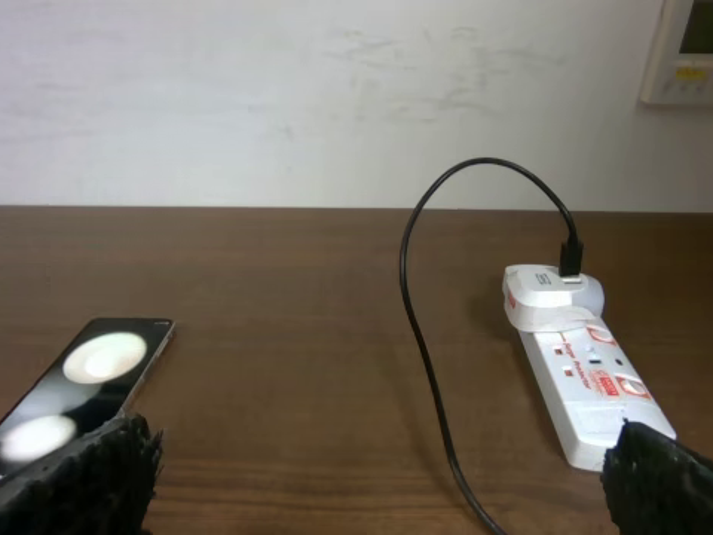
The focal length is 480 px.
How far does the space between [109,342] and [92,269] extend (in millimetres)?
137

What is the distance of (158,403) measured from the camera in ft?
1.112

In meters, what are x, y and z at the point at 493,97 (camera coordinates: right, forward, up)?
(0.160, 0.547, 0.197)

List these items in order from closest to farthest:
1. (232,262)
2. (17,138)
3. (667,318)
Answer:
(667,318)
(232,262)
(17,138)

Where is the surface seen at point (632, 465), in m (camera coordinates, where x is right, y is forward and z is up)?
(0.051, 0.085, -0.037)

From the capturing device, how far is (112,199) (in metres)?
0.635

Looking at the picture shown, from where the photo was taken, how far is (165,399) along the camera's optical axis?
1.125ft

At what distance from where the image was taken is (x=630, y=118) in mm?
548

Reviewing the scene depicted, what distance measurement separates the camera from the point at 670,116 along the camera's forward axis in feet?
1.787

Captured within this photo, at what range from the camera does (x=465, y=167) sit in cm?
57.8

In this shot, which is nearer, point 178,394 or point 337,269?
point 178,394

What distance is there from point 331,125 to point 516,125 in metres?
0.219

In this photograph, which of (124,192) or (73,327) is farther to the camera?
(124,192)

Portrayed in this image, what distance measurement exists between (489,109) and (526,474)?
0.415 metres

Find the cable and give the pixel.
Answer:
(428,357)

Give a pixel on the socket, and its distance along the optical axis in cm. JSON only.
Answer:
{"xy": [583, 361], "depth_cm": 32.4}

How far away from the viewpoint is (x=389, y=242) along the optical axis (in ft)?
1.783

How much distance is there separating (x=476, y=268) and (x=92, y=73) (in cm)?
48.0

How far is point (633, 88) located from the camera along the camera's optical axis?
53.2 centimetres
